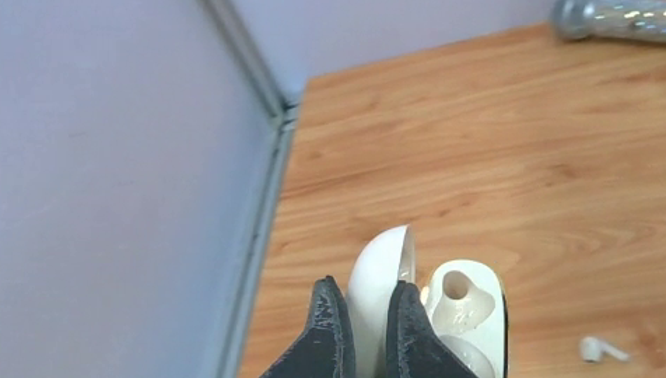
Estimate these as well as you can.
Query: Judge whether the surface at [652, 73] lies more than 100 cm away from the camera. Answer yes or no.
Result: No
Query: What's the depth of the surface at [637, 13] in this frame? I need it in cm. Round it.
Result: 57 cm
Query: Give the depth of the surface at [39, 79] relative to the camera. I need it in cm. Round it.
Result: 46 cm
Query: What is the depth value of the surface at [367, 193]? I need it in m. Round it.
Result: 0.60 m
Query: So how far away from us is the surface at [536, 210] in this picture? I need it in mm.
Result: 503 mm
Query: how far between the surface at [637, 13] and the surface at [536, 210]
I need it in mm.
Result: 235 mm
